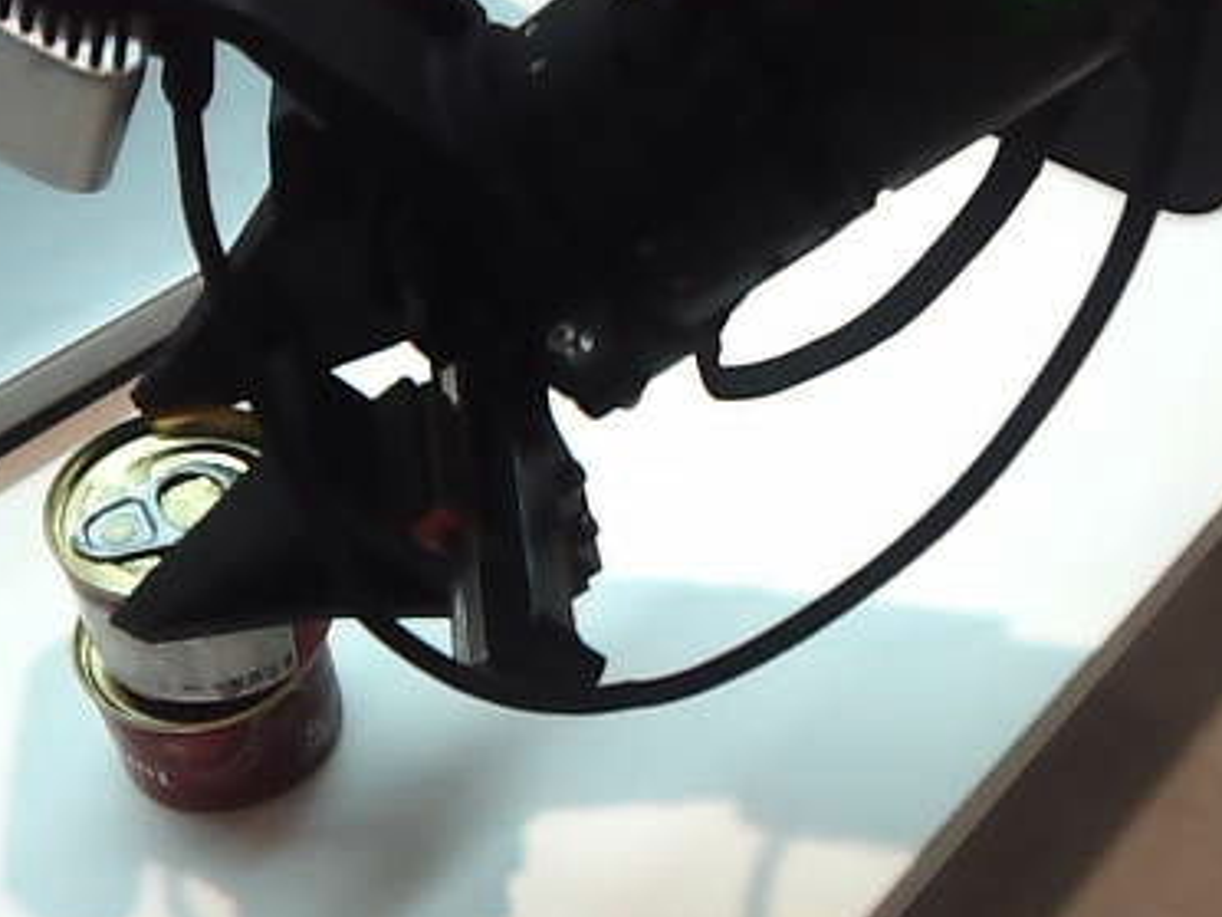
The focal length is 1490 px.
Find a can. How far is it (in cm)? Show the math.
Position in the image: (231, 757)
Opposite edges: (101, 715), (340, 732)
Size in the image = √((340 − 101)² + (732 − 715)²) = 240 px
True size ≈ 5.6 cm
Depth = focal length × true size ÷ size in the image = 1490 × 5.6 ÷ 240 = 34.8 cm
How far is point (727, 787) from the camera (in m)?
0.345
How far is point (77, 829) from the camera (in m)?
0.339
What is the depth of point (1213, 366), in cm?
43.6
